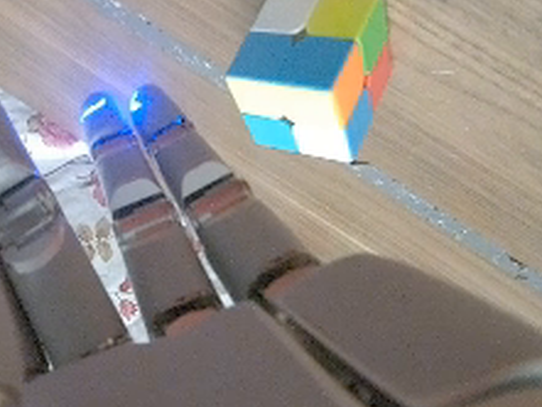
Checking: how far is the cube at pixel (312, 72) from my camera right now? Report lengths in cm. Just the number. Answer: 24
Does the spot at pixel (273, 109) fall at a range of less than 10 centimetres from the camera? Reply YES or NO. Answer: NO
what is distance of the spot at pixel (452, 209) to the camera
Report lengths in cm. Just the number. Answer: 38
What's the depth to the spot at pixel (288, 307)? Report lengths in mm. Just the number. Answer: 91
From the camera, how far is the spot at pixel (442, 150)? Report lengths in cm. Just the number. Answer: 33
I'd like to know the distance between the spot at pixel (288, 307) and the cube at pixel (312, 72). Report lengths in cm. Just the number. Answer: 16
